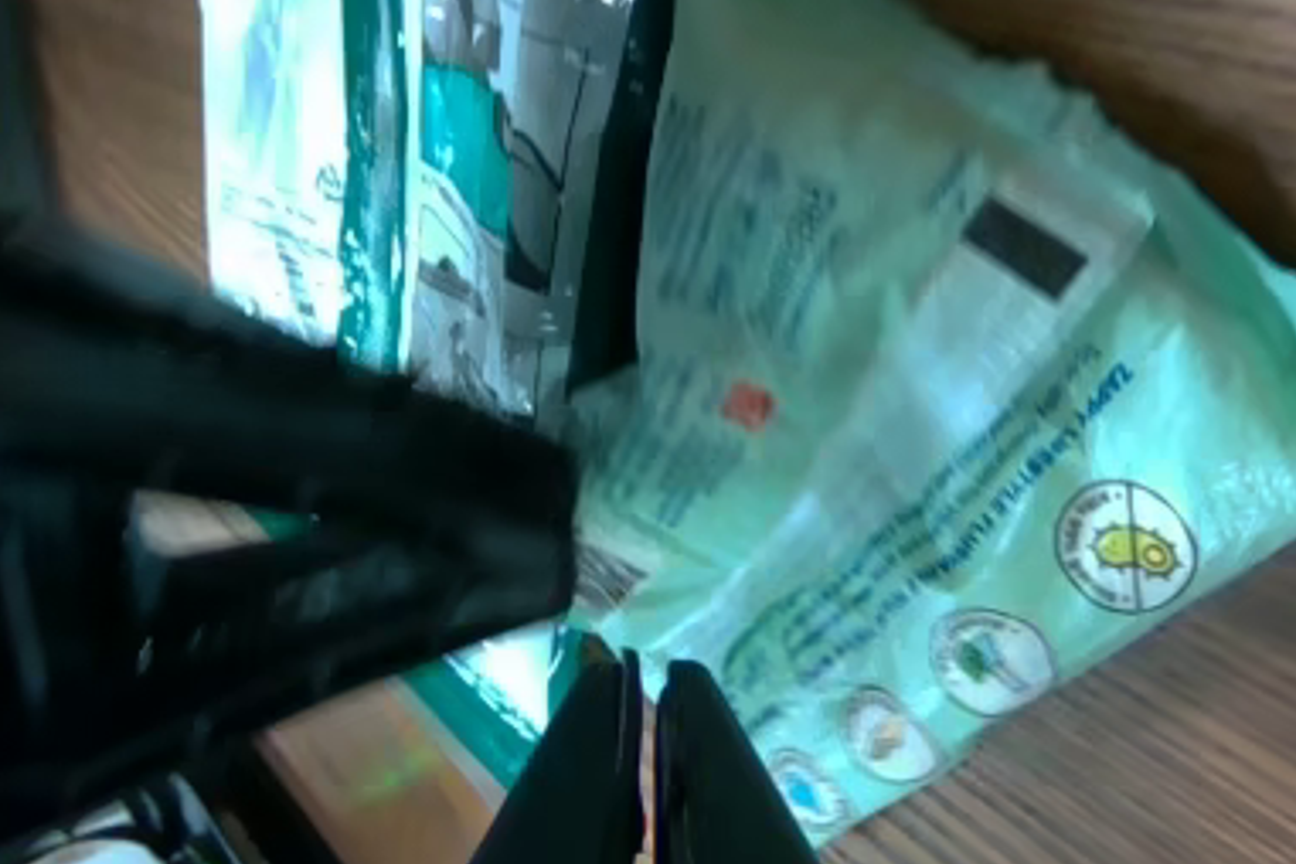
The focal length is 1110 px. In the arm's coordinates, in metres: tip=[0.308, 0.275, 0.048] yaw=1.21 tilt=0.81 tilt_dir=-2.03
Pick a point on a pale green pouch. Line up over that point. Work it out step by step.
Pale green pouch: pixel (984, 413)
Going straight down, the gripper lands at: (888, 552)
Gap right in the image: about 0.008 m
Gap up in the image: about 0.018 m
Image right, in the arm's axes = (cos(yaw), sin(yaw)) = (cos(1.21), sin(1.21)) = (0.353, 0.936)
Image up, in the arm's axes = (-sin(yaw), cos(yaw)) = (-0.936, 0.353)
Move = gap right * image right + gap up * image up = 0.008 * (0.353, 0.936) + 0.018 * (-0.936, 0.353) = (-0.014, 0.014) m
New position = tip + move = (0.308, 0.275) + (-0.014, 0.014) = (0.294, 0.289) m
Distance to move = sqrt((-0.014)^2 + 0.014^2) = 0.01980 m
Already lined up (within 0.02 m)? 0.01980 < 0.02, so yes
